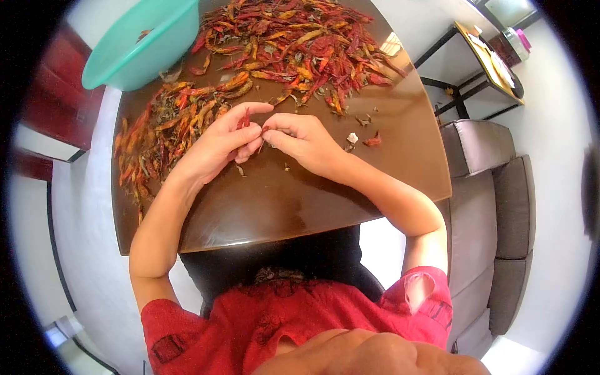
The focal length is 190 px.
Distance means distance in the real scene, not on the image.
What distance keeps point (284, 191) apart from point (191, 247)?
20.0 centimetres

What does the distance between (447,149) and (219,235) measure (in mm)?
937

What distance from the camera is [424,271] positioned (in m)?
0.237

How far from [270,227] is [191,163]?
0.174 m

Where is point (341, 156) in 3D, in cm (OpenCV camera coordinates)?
(4.9, -4.7, 25.1)

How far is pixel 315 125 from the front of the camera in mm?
238

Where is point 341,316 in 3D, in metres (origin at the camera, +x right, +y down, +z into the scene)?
(0.056, 0.191, 0.243)

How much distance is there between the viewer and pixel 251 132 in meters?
0.235

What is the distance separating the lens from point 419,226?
28.5 centimetres

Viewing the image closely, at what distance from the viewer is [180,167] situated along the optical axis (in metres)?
0.210

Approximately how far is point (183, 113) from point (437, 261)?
1.674ft

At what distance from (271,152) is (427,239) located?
0.312 metres

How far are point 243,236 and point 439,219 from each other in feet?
1.159

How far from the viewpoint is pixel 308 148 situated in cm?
23.8

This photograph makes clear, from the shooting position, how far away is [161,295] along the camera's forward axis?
211 millimetres

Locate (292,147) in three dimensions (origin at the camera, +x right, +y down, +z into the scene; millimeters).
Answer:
(-15, -55, 240)

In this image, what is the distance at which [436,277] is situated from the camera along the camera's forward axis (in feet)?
0.723

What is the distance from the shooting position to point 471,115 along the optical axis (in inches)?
48.57
